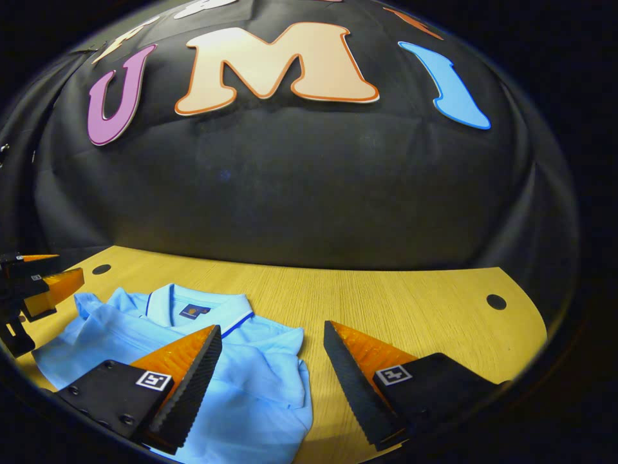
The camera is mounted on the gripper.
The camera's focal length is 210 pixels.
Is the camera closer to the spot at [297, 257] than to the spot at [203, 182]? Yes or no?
No
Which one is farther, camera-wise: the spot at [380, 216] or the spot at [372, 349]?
spot at [380, 216]
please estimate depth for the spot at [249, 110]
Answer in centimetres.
28.0
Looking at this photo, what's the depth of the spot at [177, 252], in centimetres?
39.6
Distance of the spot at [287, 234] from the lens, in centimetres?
36.8
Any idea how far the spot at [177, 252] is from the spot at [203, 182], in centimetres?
20.2
